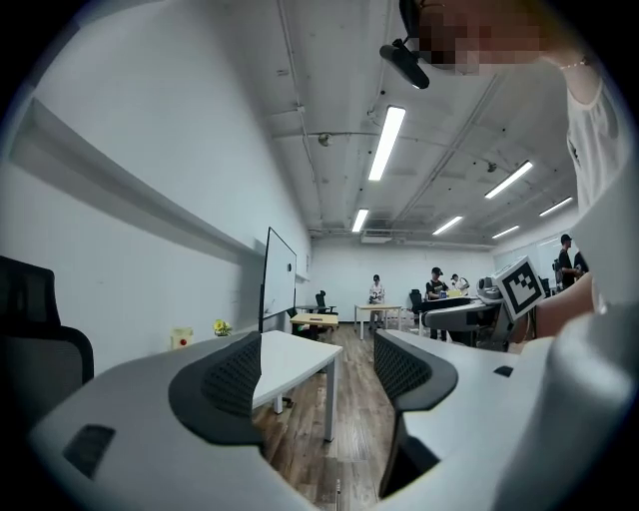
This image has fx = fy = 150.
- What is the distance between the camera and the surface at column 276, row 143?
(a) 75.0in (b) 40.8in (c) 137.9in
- a
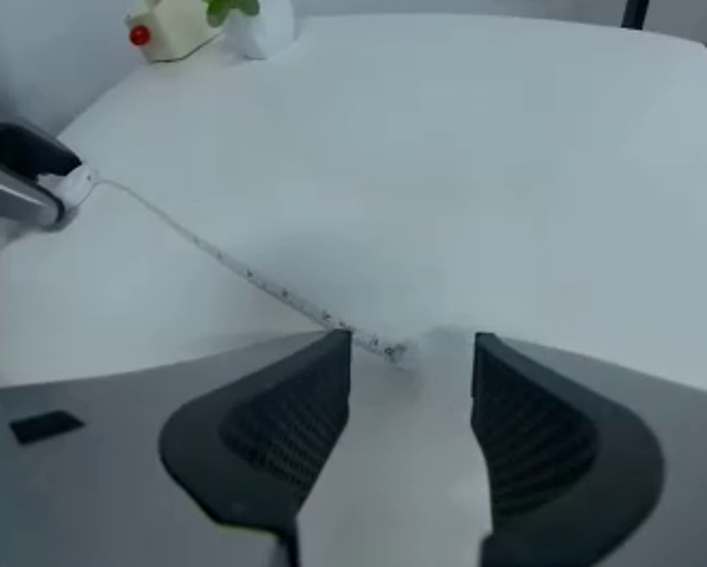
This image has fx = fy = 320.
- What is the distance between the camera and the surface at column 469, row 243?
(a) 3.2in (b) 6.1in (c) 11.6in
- b
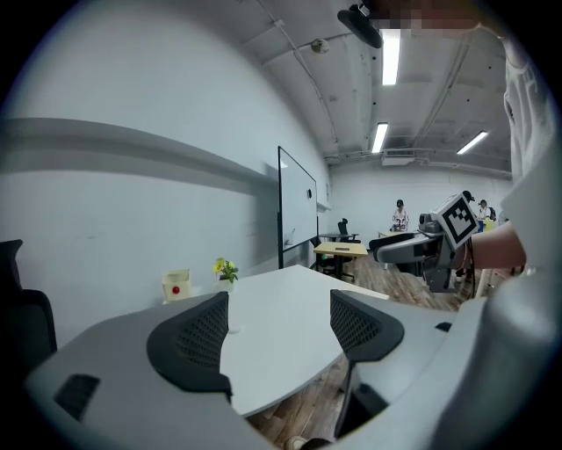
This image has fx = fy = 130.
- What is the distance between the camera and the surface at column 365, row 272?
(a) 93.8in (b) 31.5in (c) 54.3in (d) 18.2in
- a
